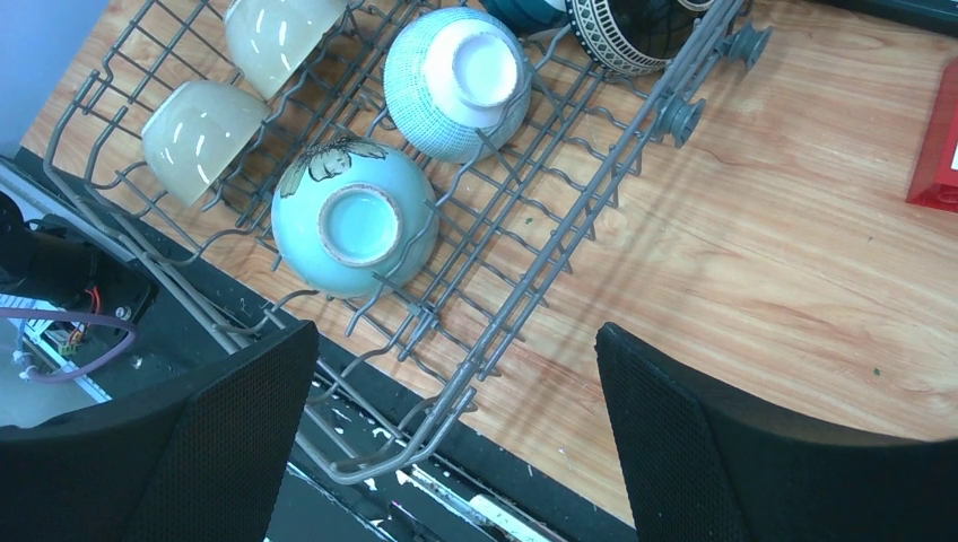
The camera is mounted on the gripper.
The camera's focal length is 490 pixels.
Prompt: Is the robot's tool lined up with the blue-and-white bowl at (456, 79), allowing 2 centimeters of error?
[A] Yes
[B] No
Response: B

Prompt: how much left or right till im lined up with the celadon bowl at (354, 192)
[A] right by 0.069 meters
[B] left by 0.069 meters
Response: B

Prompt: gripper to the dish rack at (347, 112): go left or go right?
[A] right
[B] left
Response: B

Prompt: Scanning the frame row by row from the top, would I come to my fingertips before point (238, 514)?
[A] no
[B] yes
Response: B

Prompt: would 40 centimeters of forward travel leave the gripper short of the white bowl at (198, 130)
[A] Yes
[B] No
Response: B

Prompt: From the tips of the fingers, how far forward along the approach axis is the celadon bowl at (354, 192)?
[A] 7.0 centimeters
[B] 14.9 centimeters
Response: B

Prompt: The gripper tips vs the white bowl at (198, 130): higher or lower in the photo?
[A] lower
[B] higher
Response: A

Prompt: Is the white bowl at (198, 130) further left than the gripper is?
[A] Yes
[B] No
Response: A

